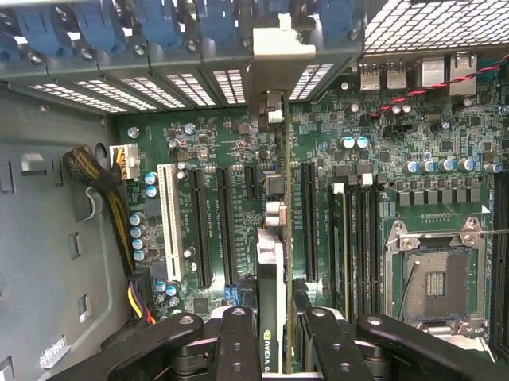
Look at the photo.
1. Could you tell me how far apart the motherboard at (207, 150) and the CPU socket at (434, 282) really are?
Around 0.20 m
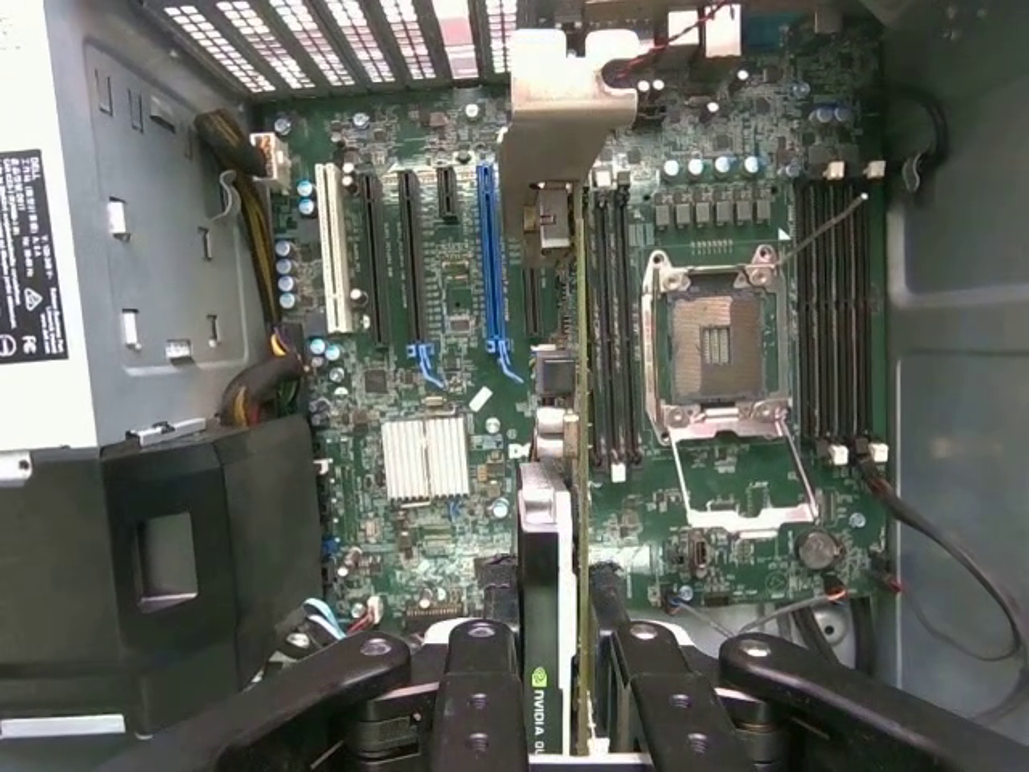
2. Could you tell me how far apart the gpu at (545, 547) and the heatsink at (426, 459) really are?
Around 0.22 m
